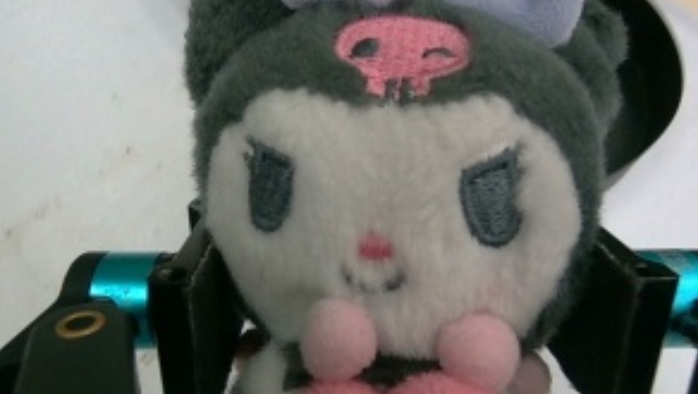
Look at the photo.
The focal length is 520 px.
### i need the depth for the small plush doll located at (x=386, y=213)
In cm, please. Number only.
6.2

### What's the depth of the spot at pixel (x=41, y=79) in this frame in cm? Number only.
28.8

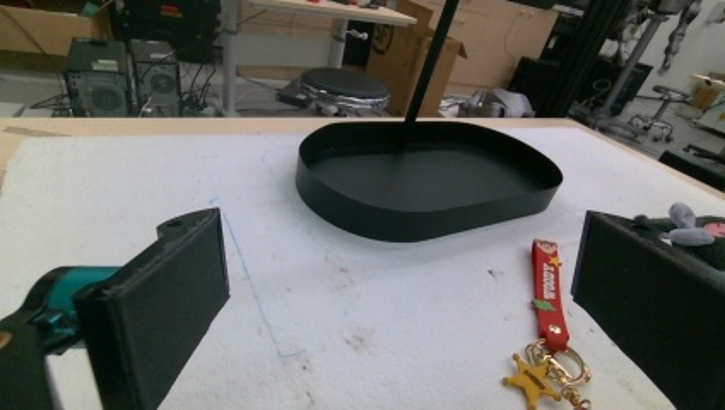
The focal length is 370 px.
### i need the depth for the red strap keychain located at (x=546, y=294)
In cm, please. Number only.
26.4

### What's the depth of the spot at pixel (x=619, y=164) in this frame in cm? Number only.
56.4

